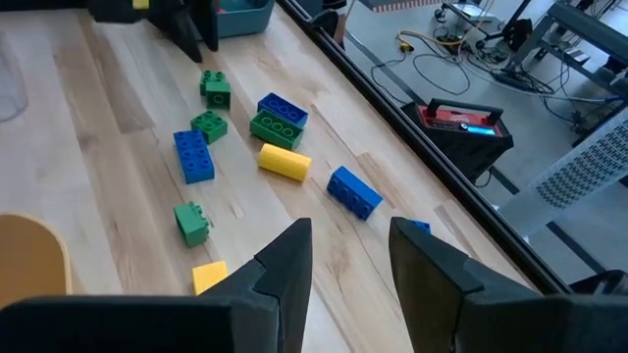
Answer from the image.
[request] What distance separates the point at <470, 26> from the point at <269, 122> in cm?
[reply] Around 345.5 cm
[request] How distant is the point at <554, 186> from the point at <506, 72> in cm?
[reply] Around 205.6 cm
[request] Tell which is farther away: the point at <131, 167> or the point at <554, 186>.
[reply] The point at <554, 186>
[request] farther from camera: the point at <269, 122> than the point at <506, 72>? Write 1 for yes and 0 for no.
[reply] 0
[request] Say whether the point at <247, 91> is located less than 21 cm from the camera that shot this. Write 1 for yes and 0 for no.
[reply] 0
[request] Between the point at <131, 167> and the point at <24, 110>, how far is it in cm?
[reply] Around 15.1 cm
[request] How far is the point at <470, 26> from me, looking through this camera in cm?
[reply] Around 314.4 cm
